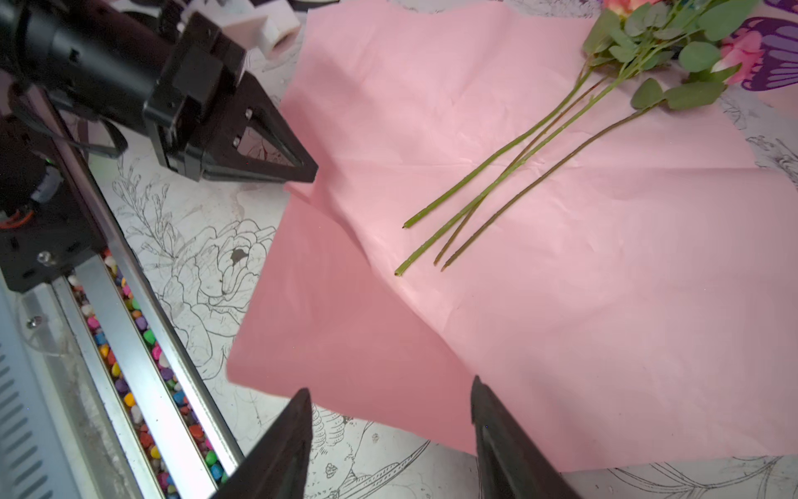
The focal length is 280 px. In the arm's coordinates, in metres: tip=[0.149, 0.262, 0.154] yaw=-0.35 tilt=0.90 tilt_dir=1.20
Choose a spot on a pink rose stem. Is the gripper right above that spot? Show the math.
Pink rose stem: at (636, 115)
Where the gripper would land: (384, 390)
Gap right in the image ~ 0.312 m
Gap up in the image ~ 0.288 m
Image right, in the arm's axes = (cos(yaw), sin(yaw)) = (cos(-0.35), sin(-0.35)) = (0.939, -0.343)
Image up, in the arm's axes = (-sin(yaw), cos(yaw)) = (0.343, 0.939)
Move = gap right * image right + gap up * image up = 0.312 * (0.939, -0.343) + 0.288 * (0.343, 0.939) = (0.392, 0.163) m
Target = tip + move = (0.149, 0.262) + (0.392, 0.163) = (0.541, 0.425) m
Distance to move = sqrt(0.392**2 + 0.163**2) = 0.425 m
Lined up (within 0.02 m)? 0.425 >= 0.02, so no
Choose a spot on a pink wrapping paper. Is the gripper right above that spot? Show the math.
Pink wrapping paper: at (616, 305)
Where the gripper would land: (384, 390)
Gap right in the image ~ 0.217 m
Gap up in the image ~ 0.065 m
Image right, in the arm's axes = (cos(yaw), sin(yaw)) = (cos(-0.35), sin(-0.35)) = (0.939, -0.343)
Image up, in the arm's axes = (-sin(yaw), cos(yaw)) = (0.343, 0.939)
Move = gap right * image right + gap up * image up = 0.217 * (0.939, -0.343) + 0.065 * (0.343, 0.939) = (0.226, -0.013) m
Target = tip + move = (0.149, 0.262) + (0.226, -0.013) = (0.375, 0.249) m
Distance to move = sqrt(0.226**2 + (-0.013)**2) = 0.226 m
Lined up (within 0.02 m)? 0.226 >= 0.02, so no
